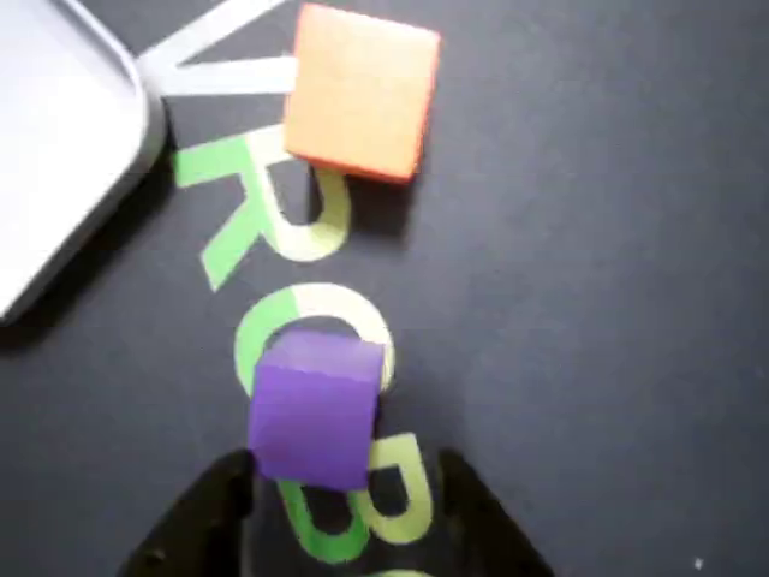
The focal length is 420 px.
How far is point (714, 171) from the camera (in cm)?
9.9
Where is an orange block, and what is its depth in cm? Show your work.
Location: (358, 102)
Opposite edges: (296, 82), (428, 108)
Size in the image = sqrt((428 - 296)^2 + (108 - 82)^2) = 135 px
Real size: about 2.3 cm
Distance = focal length * real size / size in the image = 420 * 2.3 / 135 = 7.2 cm
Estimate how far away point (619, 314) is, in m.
0.106
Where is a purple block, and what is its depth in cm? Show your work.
Location: (316, 387)
Opposite edges: (253, 401), (374, 417)
Size in the image = sqrt((374 - 253)^2 + (417 - 401)^2) = 122 px
Real size: about 2.6 cm
Distance = focal length * real size / size in the image = 420 * 2.6 / 122 = 9.0 cm
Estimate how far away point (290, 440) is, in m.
0.091
